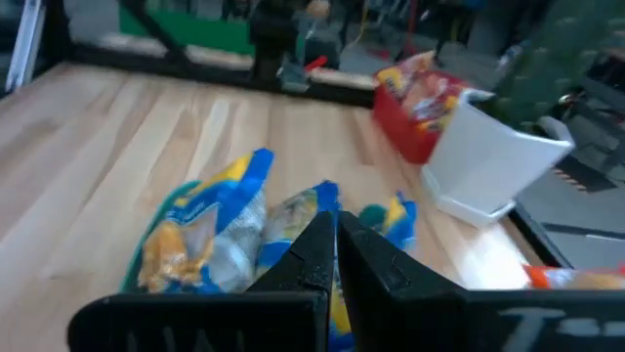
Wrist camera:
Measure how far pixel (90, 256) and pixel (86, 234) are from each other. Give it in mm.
29 millimeters
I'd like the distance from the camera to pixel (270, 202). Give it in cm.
38.9 centimeters
